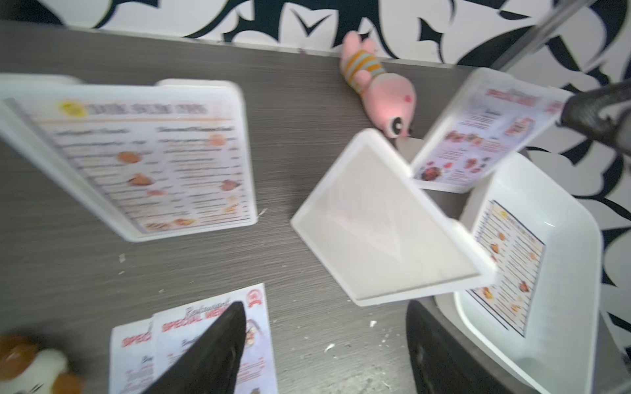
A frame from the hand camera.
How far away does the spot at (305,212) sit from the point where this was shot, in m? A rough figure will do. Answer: 0.31 m
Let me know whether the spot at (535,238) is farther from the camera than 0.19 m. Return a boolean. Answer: true
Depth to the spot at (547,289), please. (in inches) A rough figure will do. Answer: 17 in
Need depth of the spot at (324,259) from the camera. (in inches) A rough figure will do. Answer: 13 in
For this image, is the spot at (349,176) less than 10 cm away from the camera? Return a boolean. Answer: false
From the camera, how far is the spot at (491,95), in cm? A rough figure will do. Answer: 28 cm
